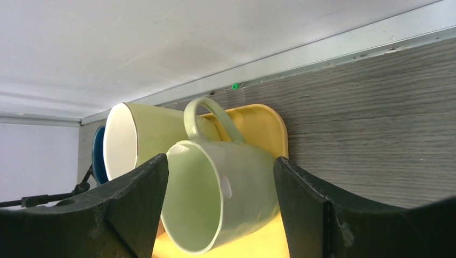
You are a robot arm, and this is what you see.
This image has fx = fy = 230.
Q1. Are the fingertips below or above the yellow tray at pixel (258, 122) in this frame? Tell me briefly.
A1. In the frame, the fingertips are below the yellow tray at pixel (258, 122).

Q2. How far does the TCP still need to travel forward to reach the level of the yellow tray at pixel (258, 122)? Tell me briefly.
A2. 8.1 cm forward.

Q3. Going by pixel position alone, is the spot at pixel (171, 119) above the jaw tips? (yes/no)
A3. Yes.

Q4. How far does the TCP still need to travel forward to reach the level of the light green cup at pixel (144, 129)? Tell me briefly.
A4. 4.9 cm forward.

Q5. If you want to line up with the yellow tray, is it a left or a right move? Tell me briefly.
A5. The yellow tray? right.

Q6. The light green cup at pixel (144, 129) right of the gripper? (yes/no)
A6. No

